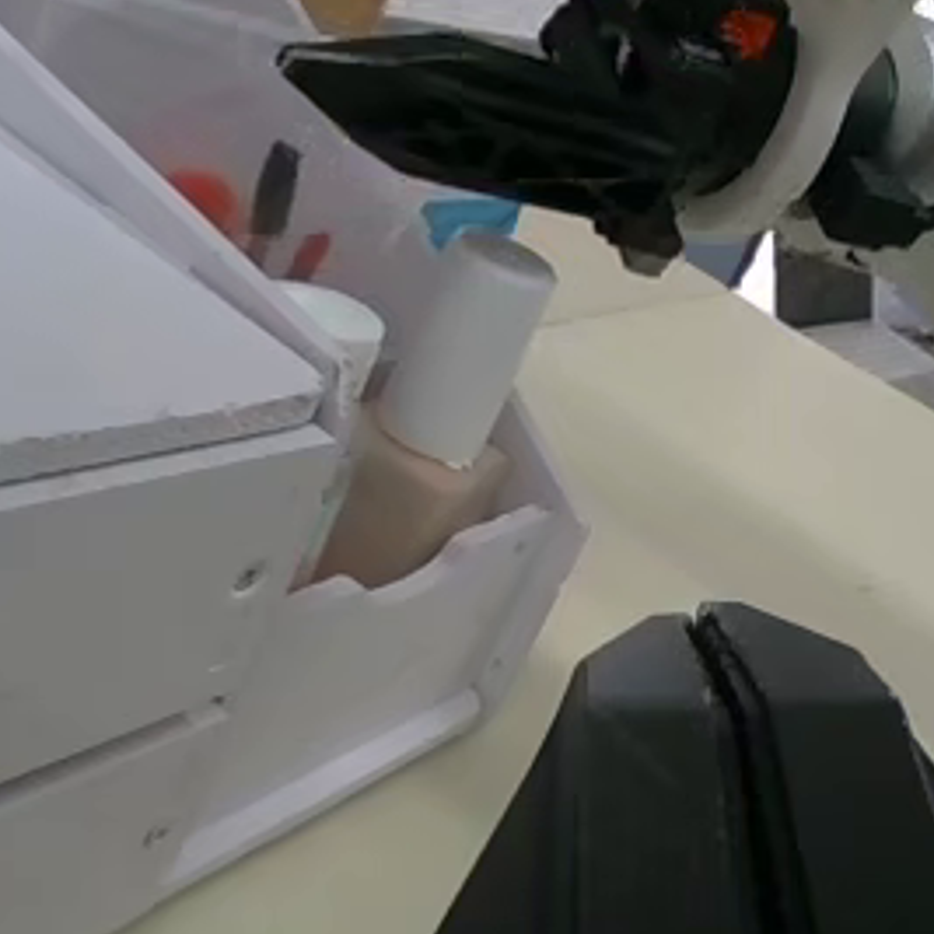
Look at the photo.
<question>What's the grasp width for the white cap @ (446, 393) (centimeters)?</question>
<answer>2.1 centimeters</answer>
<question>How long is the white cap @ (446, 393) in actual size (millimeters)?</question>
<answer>48 millimeters</answer>
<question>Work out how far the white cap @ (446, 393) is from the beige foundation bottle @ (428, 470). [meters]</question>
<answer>0.018 meters</answer>
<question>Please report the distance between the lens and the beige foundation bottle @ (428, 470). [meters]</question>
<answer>0.291 meters</answer>
